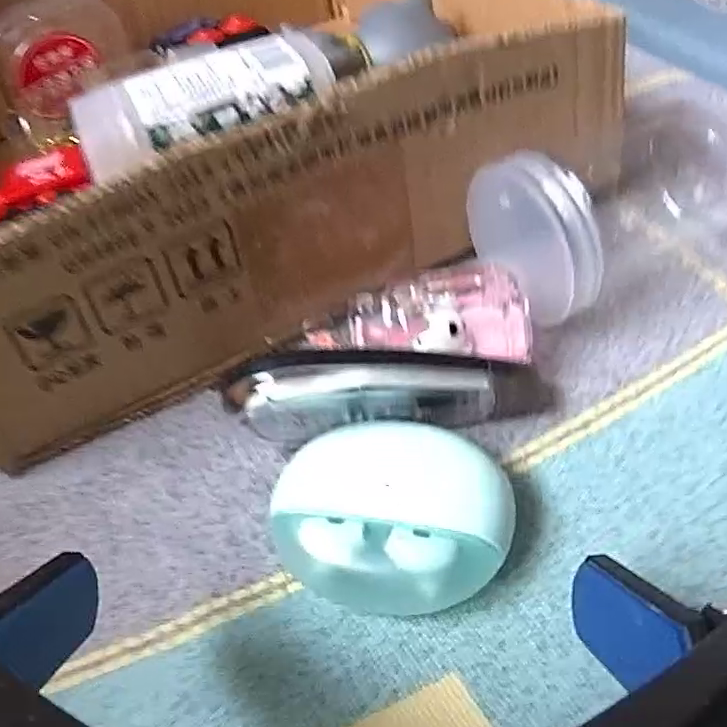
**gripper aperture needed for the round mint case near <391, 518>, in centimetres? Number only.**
6

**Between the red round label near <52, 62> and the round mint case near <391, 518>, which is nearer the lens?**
round mint case

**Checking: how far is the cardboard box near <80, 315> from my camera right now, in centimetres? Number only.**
20

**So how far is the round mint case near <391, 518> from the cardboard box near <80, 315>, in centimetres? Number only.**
10

